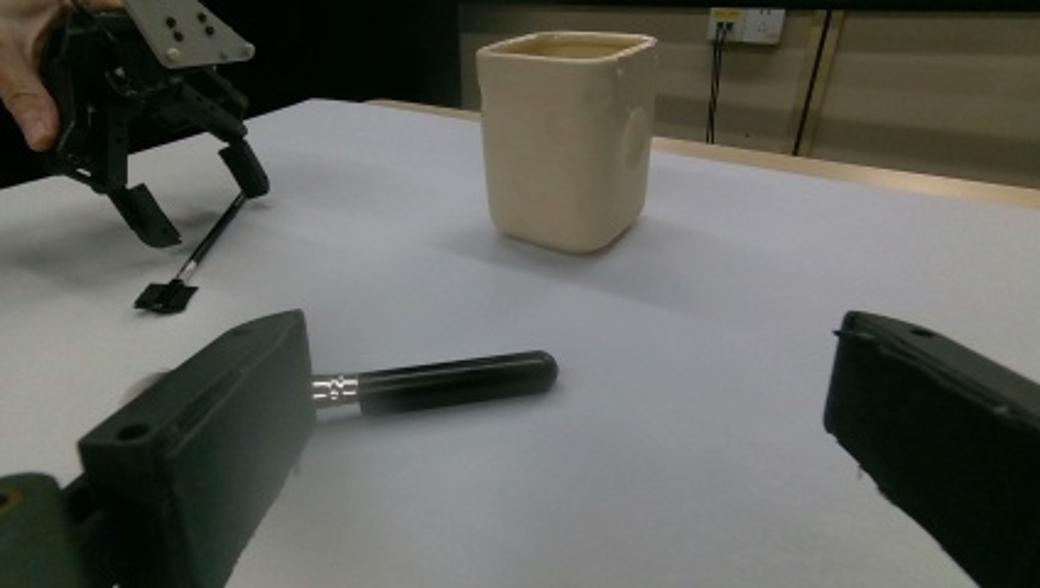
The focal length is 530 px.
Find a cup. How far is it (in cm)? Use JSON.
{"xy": [567, 82], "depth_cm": 25.3}
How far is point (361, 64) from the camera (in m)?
1.18
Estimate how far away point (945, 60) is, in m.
1.15
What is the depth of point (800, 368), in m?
0.22
